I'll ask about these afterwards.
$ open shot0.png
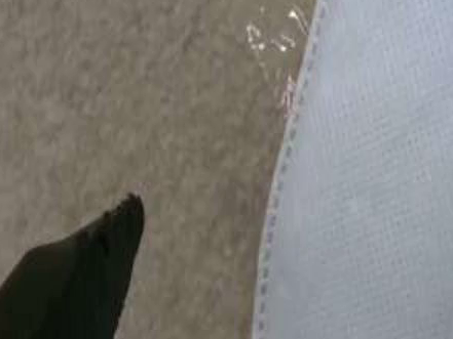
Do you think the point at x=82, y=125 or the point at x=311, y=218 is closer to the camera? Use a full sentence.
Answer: Depth-wise, of the point at x=82, y=125 and the point at x=311, y=218, the nearer is the point at x=311, y=218.
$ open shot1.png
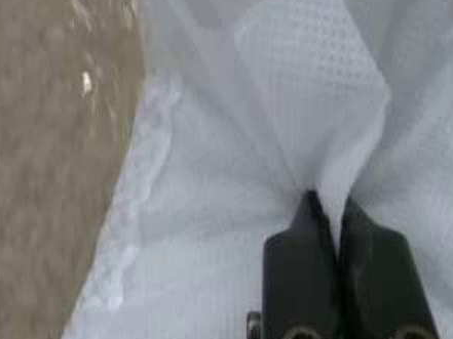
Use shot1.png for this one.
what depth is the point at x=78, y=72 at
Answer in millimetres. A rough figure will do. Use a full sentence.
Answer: Along the camera's viewing axis, the point at x=78, y=72 is 159 millimetres out.
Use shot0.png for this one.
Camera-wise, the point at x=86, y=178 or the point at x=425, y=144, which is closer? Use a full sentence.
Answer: Out of the point at x=86, y=178 and the point at x=425, y=144, closest to the camera is the point at x=425, y=144.
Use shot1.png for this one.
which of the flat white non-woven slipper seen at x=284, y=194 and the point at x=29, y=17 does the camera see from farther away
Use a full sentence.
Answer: Out of the flat white non-woven slipper seen at x=284, y=194 and the point at x=29, y=17, the one further from the camera is the point at x=29, y=17.
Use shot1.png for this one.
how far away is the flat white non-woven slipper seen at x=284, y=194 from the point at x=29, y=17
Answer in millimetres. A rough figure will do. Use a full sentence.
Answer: The distance separating the point at x=29, y=17 and the flat white non-woven slipper seen at x=284, y=194 is roughly 92 millimetres.
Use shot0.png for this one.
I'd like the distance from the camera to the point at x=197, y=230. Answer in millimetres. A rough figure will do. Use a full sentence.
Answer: The point at x=197, y=230 lies at roughly 159 millimetres from the camera.
